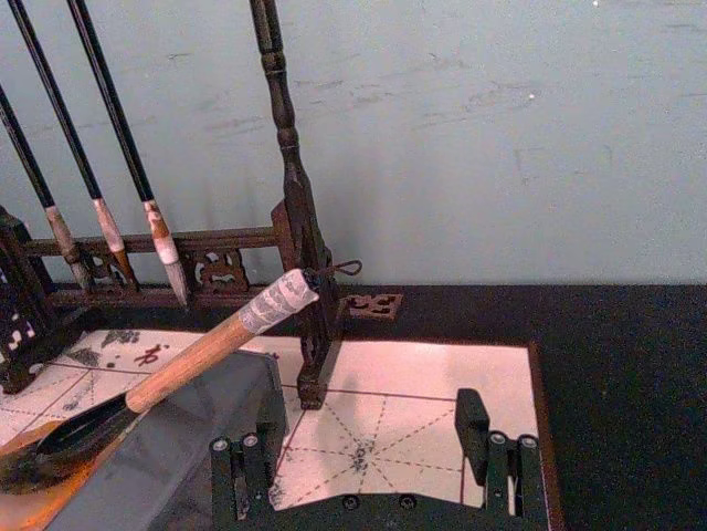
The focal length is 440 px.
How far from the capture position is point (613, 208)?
33.1 centimetres

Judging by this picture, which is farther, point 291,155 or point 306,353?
point 306,353

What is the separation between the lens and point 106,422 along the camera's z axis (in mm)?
207

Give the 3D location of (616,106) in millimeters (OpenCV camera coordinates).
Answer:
(185, -111, 299)

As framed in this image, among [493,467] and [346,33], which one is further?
[346,33]

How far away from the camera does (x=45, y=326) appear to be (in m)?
0.36

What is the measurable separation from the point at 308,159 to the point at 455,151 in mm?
124

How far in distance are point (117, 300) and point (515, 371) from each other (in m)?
0.30

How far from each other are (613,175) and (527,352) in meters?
0.15

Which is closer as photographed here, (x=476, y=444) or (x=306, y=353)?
(x=476, y=444)

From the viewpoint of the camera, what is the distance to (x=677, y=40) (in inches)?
10.79

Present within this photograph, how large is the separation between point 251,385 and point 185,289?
11.8cm

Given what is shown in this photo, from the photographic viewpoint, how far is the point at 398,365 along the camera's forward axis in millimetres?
305

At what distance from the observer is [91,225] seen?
47.6 centimetres

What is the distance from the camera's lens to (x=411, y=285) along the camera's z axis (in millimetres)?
400

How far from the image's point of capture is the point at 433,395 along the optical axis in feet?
0.90

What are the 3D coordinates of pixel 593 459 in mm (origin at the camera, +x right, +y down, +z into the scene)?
(125, 100, 222)

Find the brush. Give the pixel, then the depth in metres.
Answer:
(198, 360), 0.186 metres
